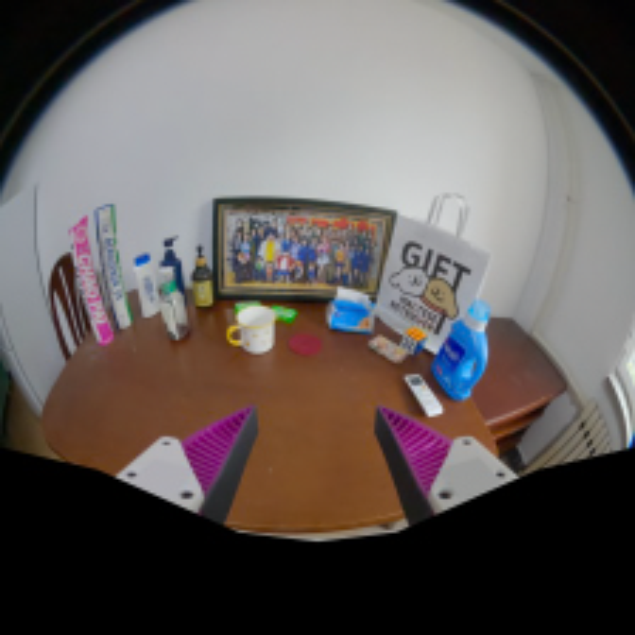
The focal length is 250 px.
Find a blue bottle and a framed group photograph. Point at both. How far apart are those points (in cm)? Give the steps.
Blue bottle: at (460, 361), depth ≈ 50.4 cm
Framed group photograph: at (262, 248), depth ≈ 76.4 cm
Offset in the image plane ≈ 60.8 cm
Depth offset = 76.4 - 50.4 = 26.0 cm
Total distance = √(offset in the image plane² + depth offset²) = √(60.8² + 26.0²) = 66.1 cm
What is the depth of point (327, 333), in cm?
71.7
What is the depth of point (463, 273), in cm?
54.9
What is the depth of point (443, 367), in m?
0.558
